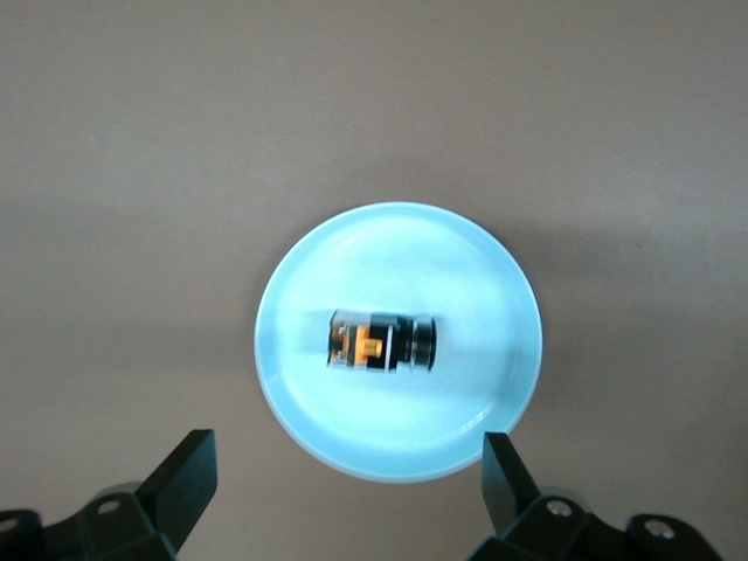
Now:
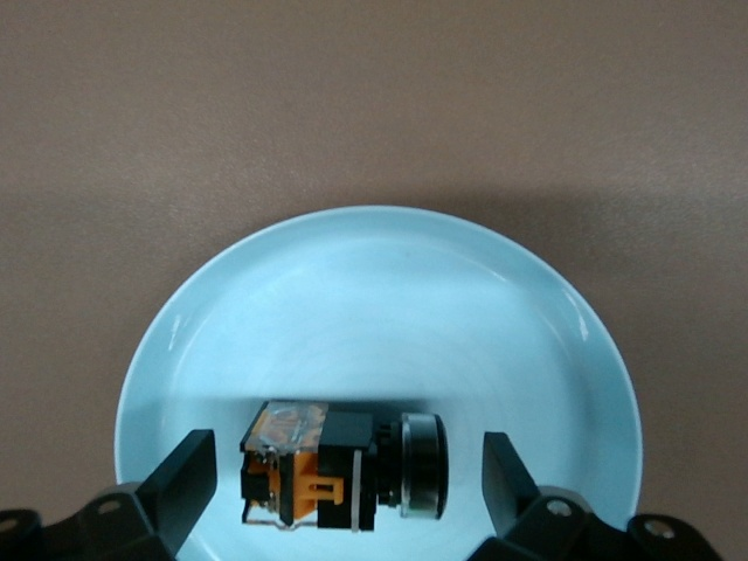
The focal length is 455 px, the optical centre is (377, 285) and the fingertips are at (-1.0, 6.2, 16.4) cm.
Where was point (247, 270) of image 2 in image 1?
[332, 234]
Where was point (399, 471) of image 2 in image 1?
[410, 343]
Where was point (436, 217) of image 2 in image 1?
[438, 212]
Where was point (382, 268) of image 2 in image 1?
[407, 238]
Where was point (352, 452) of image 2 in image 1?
[387, 328]
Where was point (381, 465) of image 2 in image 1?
[401, 339]
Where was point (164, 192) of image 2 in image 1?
[286, 190]
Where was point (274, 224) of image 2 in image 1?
[347, 211]
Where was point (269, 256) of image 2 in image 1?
[345, 227]
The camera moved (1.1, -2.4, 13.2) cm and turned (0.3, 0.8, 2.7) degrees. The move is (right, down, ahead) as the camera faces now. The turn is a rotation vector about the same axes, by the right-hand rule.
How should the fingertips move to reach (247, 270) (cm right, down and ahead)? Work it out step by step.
Match in image 1: (332, 234)
Lens distortion: small
With the camera's turn undone = (332, 234) rotated by (-0.3, -0.8, -2.7) degrees = (323, 239)
Shift in x = 323 - 247 = 76 px
Pixels from centre = 323 - 377 = -54 px
Depth = (focal length * move right - pixels from centre * move ahead) / shift = (455 * 1.1 - (-54) * 13.2) / 76 = (500.5 - (-712.8)) / 76 = 1213.3 / 76 = 16.0 cm
Right of the camera = (x - centre x) * depth / focal length = (247 - 377) * 16.0 / 455 = -4.6 cm
Down from the camera = (y - centre y) * depth / focal length = (270 - 285) * 16.0 / 455 = -0.5 cm
Offset = (right, down, depth) - fingertips = (-4.6, -0.5, 16.0) - (-1.0, 6.2, 16.4) = (-3.6, -6.7, -0.4) cm
Between the fingers? no
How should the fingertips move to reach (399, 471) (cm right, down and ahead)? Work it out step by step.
Match in image 1: (410, 343)
Lens distortion: small
With the camera's turn undone = (410, 343) rotated by (-0.3, -0.8, -2.7) degrees = (406, 344)
Shift in y = 344 - 471 = -127 px
Pixels from centre = 344 - 285 = 59 px
Depth = (focal length * move down - pixels from centre * move ahead) / shift = (455 * (-2.4) - 59 * 13.2) / (-127) = (-1092 - 778.8) / (-127) = -1870.8 / (-127) = 14.7 cm
Right of the camera = (x - centre x) * depth / focal length = (399 - 377) * 14.7 / 455 = 0.7 cm
Down from the camera = (y - centre y) * depth / focal length = (471 - 285) * 14.7 / 455 = 6.0 cm
Offset = (right, down, depth) - fingertips = (0.7, 6.0, 14.7) - (-1.0, 6.2, 16.4) = (1.7, -0.2, -1.7) cm
Between the fingers? yes
